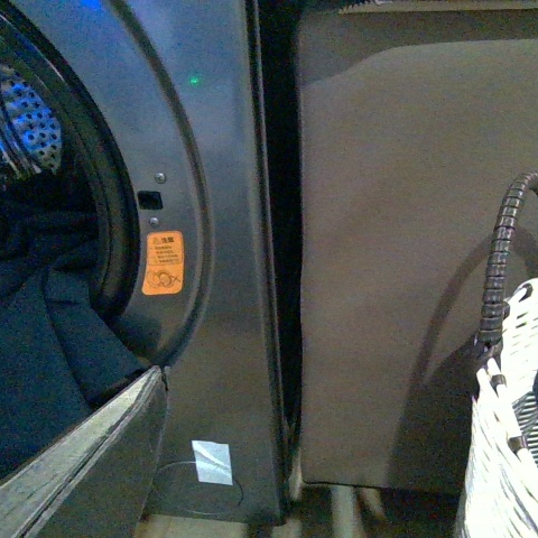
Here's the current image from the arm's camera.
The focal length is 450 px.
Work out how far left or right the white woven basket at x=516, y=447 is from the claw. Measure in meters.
0.082 meters to the right
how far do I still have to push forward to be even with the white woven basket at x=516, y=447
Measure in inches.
about 2.0 inches
